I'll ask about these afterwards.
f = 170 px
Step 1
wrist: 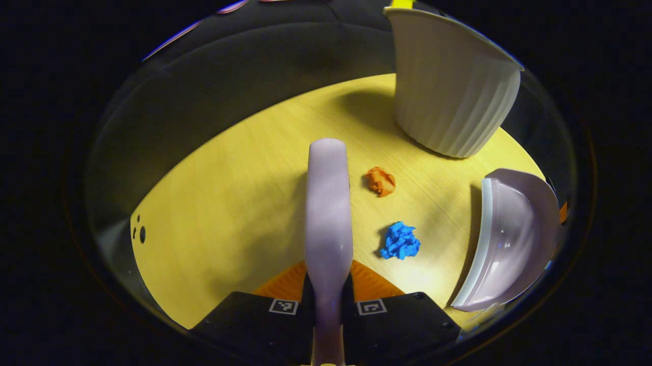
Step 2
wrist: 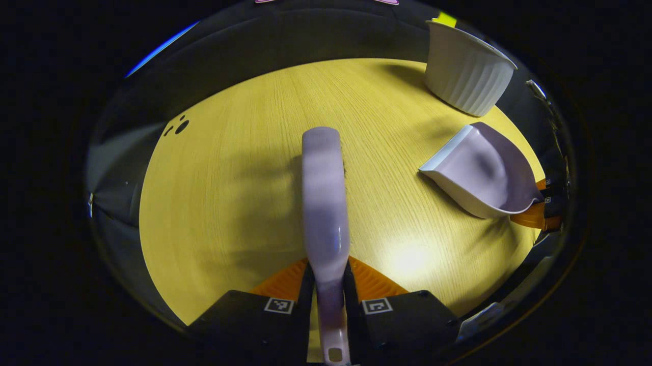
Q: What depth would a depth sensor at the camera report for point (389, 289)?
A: 3.1 inches.
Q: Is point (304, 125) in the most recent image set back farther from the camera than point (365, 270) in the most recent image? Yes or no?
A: Yes.
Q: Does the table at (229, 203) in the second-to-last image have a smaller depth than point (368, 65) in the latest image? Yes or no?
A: Yes.
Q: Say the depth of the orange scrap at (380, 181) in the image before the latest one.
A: 6.6 inches.
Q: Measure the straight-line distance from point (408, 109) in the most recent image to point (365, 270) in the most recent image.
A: 10.7 inches.
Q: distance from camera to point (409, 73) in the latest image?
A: 10.6 inches.
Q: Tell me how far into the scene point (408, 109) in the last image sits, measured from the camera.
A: 8.8 inches.
